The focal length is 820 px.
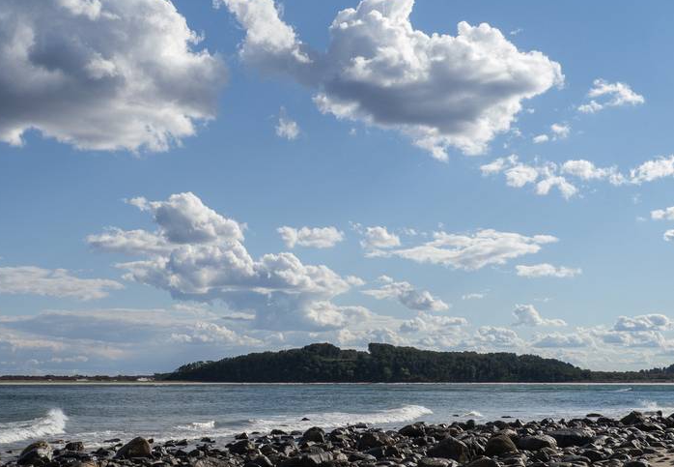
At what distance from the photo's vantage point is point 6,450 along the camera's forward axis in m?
26.3

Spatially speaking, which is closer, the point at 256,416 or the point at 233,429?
the point at 233,429

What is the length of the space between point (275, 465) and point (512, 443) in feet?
22.7

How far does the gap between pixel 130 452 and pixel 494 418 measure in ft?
92.6

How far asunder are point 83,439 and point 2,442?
301 cm

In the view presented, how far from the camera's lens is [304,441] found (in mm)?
28572

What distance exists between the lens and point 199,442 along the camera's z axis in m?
28.8

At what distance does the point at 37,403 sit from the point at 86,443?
38658mm

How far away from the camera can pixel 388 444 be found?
25752 millimetres

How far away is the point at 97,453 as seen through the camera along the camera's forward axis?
79.0 feet

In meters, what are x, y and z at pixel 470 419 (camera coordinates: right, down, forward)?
(7.08, 9.97, 44.81)

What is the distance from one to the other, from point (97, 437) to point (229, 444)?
677 cm

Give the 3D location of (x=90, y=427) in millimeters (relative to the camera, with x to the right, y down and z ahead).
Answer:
(-11180, 8847, 36243)

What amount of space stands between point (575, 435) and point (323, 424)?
18.6m

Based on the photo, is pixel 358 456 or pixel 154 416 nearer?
pixel 358 456

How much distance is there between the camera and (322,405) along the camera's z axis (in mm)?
66425

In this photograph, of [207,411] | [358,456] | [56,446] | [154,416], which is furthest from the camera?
[207,411]

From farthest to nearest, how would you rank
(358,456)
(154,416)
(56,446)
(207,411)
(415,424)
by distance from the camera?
(207,411) > (154,416) > (415,424) > (56,446) > (358,456)

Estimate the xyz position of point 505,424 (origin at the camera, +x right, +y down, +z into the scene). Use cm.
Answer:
(755, 869, 3803)

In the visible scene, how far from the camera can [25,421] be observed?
4026 cm

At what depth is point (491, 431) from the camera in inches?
1277

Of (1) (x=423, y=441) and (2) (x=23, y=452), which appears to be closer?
(2) (x=23, y=452)

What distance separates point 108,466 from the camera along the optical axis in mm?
20310
